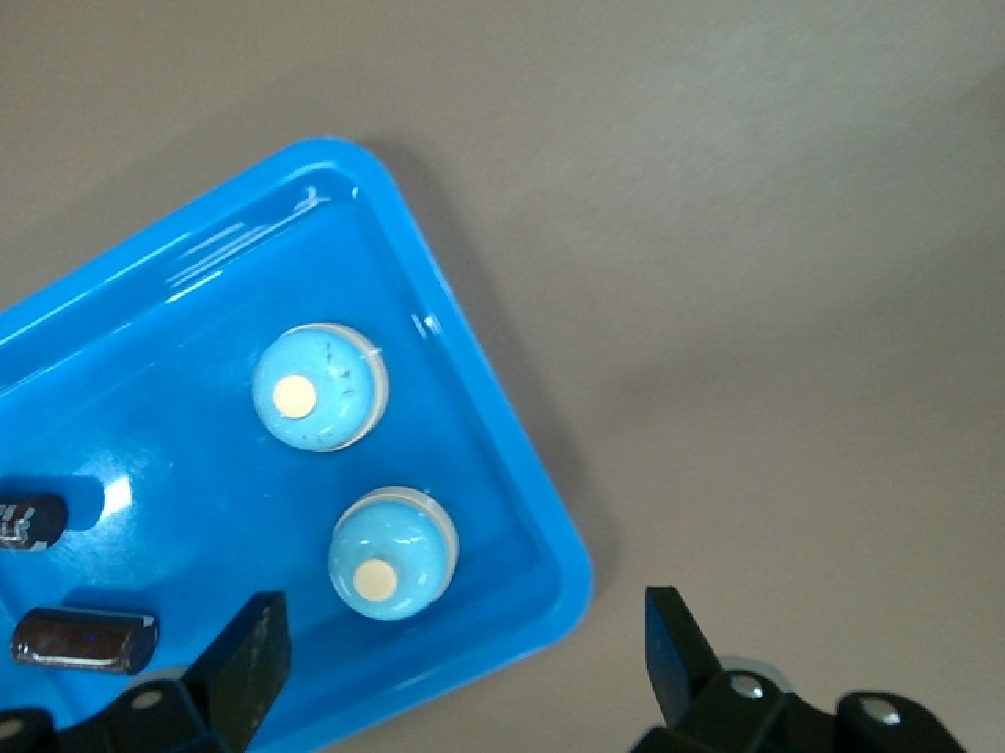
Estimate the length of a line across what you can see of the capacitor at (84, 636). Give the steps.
Actual size ≈ 2.8 cm
Edge pixels: (81, 669), (87, 610)
Size in the image = √((87 - 81)² + (669 - 610)²) = 59 px
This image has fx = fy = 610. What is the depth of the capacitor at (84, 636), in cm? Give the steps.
Distance = focal length × actual size / size in the image = 610 × 2.8 / 59 = 28.9 cm
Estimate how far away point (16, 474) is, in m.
0.329
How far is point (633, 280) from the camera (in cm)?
29.9
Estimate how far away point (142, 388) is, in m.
0.321
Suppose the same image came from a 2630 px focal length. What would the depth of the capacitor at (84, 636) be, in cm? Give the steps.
Distance = focal length × actual size / size in the image = 2630 × 2.8 / 59 = 124.8 cm
